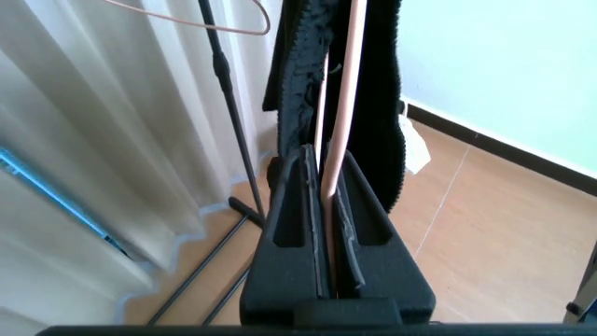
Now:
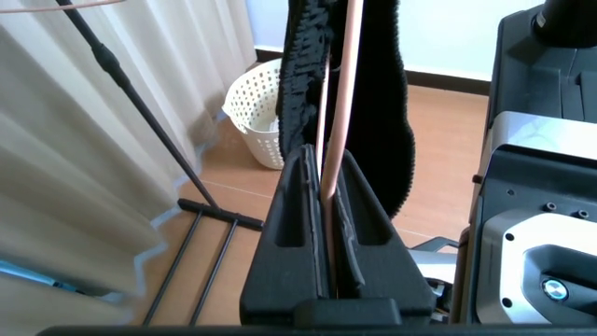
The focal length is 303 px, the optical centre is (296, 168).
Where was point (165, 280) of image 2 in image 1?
[196, 268]
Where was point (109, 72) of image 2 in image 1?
[219, 77]
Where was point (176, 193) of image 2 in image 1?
[229, 190]
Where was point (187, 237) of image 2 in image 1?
[227, 235]
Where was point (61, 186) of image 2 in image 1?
[142, 159]
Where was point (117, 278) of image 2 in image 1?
[157, 252]
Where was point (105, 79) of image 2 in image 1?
[208, 76]
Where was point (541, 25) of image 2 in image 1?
out of view
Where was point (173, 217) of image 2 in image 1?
[220, 211]
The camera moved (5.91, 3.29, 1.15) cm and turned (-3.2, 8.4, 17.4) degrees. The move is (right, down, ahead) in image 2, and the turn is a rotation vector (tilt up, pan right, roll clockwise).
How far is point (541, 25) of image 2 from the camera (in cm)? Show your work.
Same point in image 1: out of view, so can't triangulate
Depth by eye ≈ 38.9 cm
